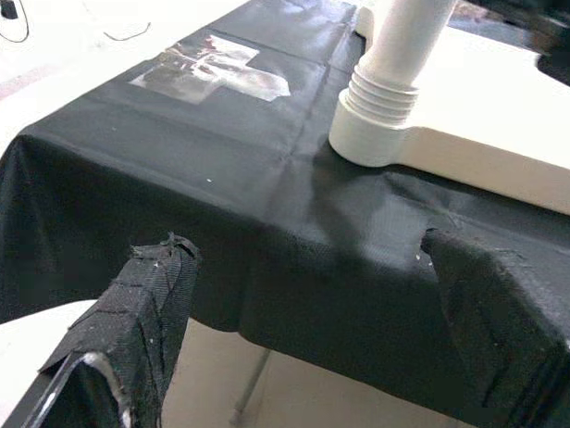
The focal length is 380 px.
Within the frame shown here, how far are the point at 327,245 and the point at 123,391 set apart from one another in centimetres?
14.7

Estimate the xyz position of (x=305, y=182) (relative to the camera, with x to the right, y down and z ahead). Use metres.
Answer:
(0.013, -0.019, 0.235)

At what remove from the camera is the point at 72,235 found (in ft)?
0.761

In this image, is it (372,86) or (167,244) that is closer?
(167,244)

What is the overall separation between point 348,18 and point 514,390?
580mm

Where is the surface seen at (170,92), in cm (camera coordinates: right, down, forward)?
(-8.4, -9.0, 27.5)

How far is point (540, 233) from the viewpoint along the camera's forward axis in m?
0.244

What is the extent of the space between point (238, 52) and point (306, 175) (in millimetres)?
187

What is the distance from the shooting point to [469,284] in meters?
0.082

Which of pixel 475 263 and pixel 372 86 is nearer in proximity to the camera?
pixel 475 263

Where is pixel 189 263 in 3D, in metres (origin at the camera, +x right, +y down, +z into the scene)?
(-0.023, 0.012, 0.091)

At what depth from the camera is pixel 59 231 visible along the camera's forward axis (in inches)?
9.14

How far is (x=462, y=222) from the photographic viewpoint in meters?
0.237

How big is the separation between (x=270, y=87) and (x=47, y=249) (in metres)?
0.207

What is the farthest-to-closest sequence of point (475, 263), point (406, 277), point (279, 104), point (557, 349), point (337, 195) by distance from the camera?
point (279, 104) > point (337, 195) > point (406, 277) > point (475, 263) > point (557, 349)

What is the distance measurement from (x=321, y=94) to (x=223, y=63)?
9.2 cm

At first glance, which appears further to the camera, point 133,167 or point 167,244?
point 133,167

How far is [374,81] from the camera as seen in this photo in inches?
9.25

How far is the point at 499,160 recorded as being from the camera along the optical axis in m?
0.257

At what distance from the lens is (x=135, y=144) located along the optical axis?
224mm

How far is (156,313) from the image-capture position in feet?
0.237

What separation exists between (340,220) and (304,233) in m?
0.026

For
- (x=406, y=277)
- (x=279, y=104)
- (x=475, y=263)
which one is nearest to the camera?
(x=475, y=263)
